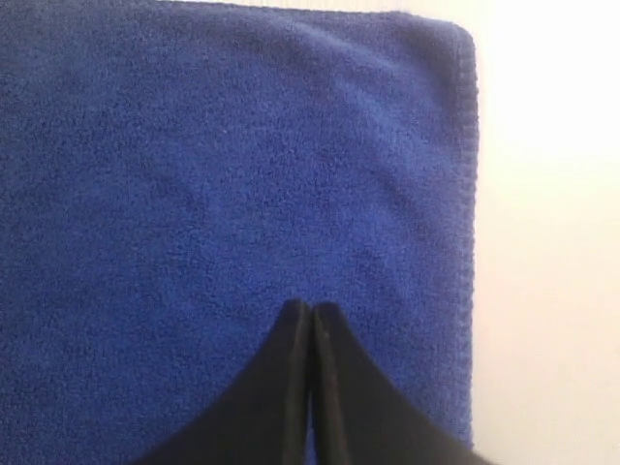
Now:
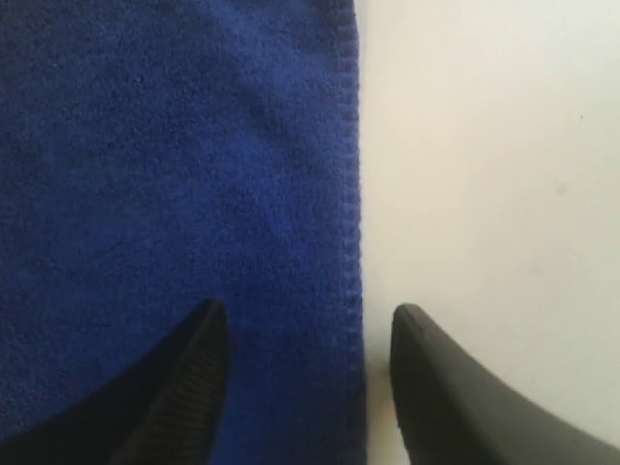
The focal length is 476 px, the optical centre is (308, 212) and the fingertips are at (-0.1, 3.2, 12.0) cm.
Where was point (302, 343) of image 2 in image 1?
[421, 394]
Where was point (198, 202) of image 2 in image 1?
[336, 260]
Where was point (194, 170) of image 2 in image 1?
[334, 232]
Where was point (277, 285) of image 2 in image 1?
[400, 340]
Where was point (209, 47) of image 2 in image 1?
[354, 131]
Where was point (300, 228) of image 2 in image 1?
[422, 292]
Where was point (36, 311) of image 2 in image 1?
[195, 338]
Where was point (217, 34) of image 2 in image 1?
[361, 121]
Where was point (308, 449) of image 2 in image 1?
out of view
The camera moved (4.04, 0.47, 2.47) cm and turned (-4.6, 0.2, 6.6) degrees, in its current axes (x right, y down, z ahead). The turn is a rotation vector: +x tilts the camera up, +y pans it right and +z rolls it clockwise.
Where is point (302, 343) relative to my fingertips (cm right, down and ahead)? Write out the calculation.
Same point in image 1: (421, 394)
Lens distortion: small
With the camera's turn undone = (421, 394) rotated by (4.6, -0.2, -6.6) degrees = (434, 338)
Disparity in x = 434 - 302 = 132 px
Pixels from centre = 434 - 308 = 126 px
Depth = (focal length × move right - pixels from centre × move ahead) / disparity = (476 × 4.04 - 126 × 2.47) / 132 = (1923.04 - 311.22) / 132 = 1611.82 / 132 = 12.2 cm
Right of the camera = (x - centre x) × depth / focal length = (302 - 308) × 12.2 / 476 = -0.2 cm
Down from the camera = (y - centre y) × depth / focal length = (343 - 212) × 12.2 / 476 = 3.4 cm
Offset = (right, down, depth) - fingertips = (-0.2, 3.4, 12.2) - (-0.1, 3.2, 12.0) = (-0.1, 0.2, 0.2) cm
Between the fingers? yes
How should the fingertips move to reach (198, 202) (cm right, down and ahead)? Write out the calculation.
Same point in image 1: (336, 260)
Lens distortion: small
With the camera's turn undone = (336, 260) rotated by (4.6, -0.2, -6.6) degrees = (337, 218)
Disparity in x = 337 - 198 = 139 px
Pixels from centre = 337 - 308 = 29 px
Depth = (focal length × move right - pixels from centre × move ahead) / disparity = (476 × 4.04 - 29 × 2.47) / 139 = (1923.04 - 71.63) / 139 = 1851.41 / 139 = 13.3 cm
Right of the camera = (x - centre x) × depth / focal length = (198 - 308) × 13.3 / 476 = -3.1 cm
Down from the camera = (y - centre y) × depth / focal length = (202 - 212) × 13.3 / 476 = -0.3 cm
Offset = (right, down, depth) - fingertips = (-3.1, -0.3, 13.3) - (-0.1, 3.2, 12.0) = (-3.0, -3.5, 1.3) cm
Between the fingers? no
